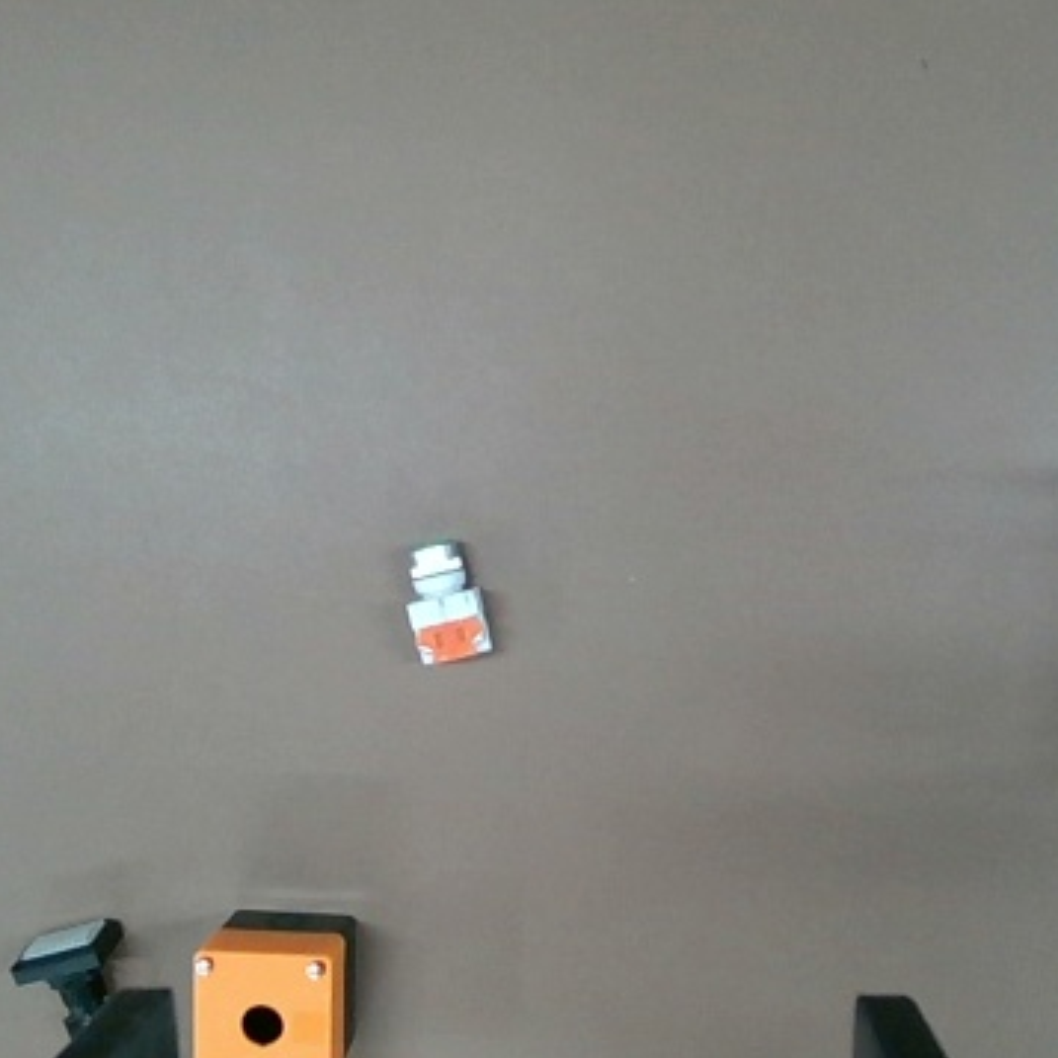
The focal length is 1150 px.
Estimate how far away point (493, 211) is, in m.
0.609
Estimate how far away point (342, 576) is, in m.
0.629
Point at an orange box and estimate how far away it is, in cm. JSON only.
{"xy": [271, 970], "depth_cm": 58.8}
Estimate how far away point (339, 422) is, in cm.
62.0
